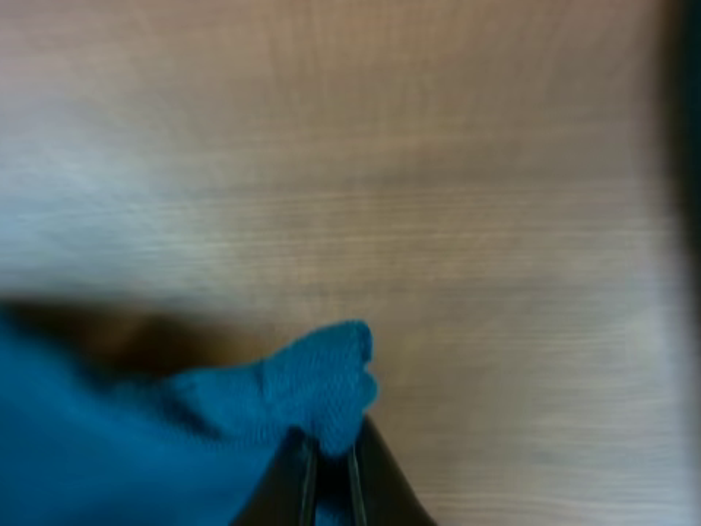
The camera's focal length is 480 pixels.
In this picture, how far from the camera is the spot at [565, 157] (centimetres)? 16.8 cm
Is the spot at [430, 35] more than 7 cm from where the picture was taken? yes
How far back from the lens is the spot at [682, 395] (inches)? 6.4 in
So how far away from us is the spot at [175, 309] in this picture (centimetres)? 18.0 cm
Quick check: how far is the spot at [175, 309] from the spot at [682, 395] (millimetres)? 183 mm
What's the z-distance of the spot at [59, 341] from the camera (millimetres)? 184 mm
